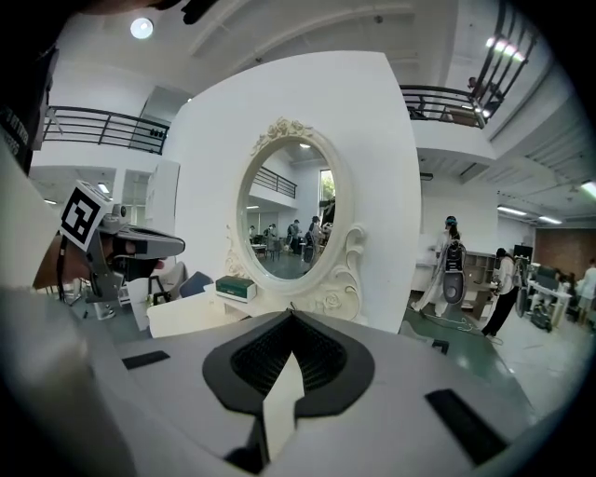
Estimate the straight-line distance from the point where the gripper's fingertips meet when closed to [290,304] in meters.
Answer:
0.455

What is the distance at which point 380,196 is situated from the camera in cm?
36.4

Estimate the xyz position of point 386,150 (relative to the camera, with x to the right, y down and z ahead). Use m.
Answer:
(0.276, -0.278, 0.343)

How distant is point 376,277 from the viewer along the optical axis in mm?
380

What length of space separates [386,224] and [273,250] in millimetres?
431

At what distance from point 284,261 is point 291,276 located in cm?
6.7

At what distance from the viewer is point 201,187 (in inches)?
35.13

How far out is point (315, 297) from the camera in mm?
459

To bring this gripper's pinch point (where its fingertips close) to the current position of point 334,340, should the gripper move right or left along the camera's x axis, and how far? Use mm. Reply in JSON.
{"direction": "right", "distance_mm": 29}

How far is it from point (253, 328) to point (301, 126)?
0.585 meters

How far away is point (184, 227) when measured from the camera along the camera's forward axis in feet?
3.655

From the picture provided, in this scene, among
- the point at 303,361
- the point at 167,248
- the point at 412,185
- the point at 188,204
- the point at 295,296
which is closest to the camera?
the point at 303,361

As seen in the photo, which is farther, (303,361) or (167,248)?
(167,248)

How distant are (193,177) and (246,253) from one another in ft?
3.154

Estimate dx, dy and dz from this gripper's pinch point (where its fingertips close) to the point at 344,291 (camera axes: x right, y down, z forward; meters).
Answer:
(0.156, 0.101, 0.300)

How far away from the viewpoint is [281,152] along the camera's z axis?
53.3 centimetres

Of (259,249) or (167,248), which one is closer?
(167,248)

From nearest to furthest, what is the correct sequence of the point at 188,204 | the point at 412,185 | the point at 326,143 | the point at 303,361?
the point at 303,361 < the point at 412,185 < the point at 326,143 < the point at 188,204

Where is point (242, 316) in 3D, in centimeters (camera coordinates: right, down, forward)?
(-23.7, 33.5, 56.4)

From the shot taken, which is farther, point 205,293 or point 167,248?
point 205,293

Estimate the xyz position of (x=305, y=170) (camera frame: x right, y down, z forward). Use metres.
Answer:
(0.037, -0.262, 0.483)

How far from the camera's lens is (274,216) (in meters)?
0.580

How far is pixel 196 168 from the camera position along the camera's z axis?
0.970 metres

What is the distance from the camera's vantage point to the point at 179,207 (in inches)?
47.66

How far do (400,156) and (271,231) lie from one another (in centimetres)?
54.2

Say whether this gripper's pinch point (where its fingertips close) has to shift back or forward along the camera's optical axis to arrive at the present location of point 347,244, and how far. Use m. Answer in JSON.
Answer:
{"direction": "forward", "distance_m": 0.285}

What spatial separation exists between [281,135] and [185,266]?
1.383 metres
